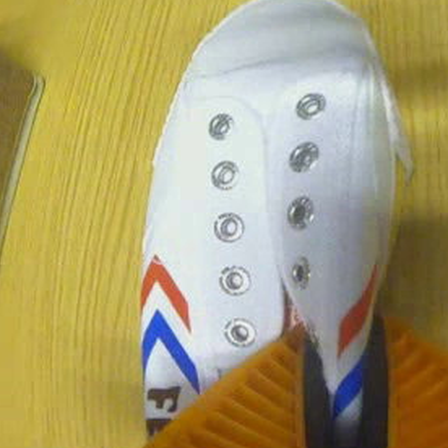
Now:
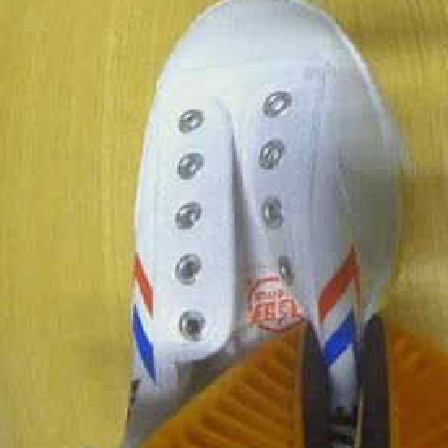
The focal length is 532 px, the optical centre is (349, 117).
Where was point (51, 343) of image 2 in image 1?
out of view
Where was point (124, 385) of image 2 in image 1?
out of view
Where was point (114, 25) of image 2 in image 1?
out of view
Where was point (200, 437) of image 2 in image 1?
on the gripper
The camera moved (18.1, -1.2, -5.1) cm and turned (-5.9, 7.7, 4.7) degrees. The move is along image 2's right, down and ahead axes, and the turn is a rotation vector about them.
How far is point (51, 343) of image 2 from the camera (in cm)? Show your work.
In image 1: out of view, so can't triangulate
Estimated depth ≈ 19.8 cm
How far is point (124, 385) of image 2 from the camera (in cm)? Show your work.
In image 1: out of view, so can't triangulate
Estimated depth ≈ 18.8 cm
